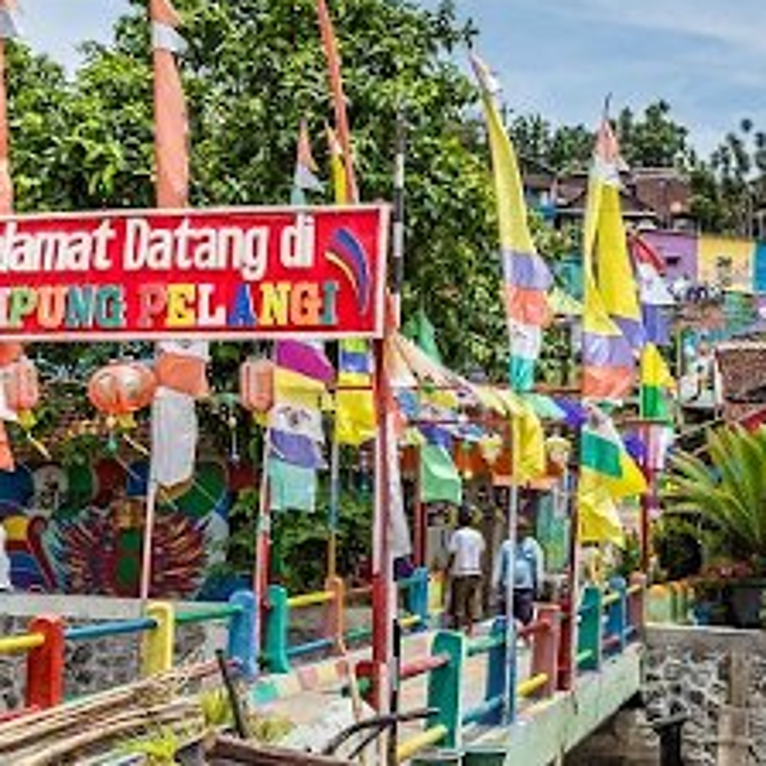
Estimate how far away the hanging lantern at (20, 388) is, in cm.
930.5
